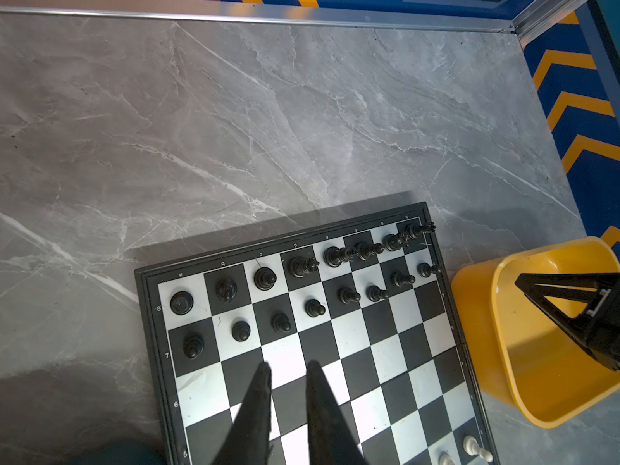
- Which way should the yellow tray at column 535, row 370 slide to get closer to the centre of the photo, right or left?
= left
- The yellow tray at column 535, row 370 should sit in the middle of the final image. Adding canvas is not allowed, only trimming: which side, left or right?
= left
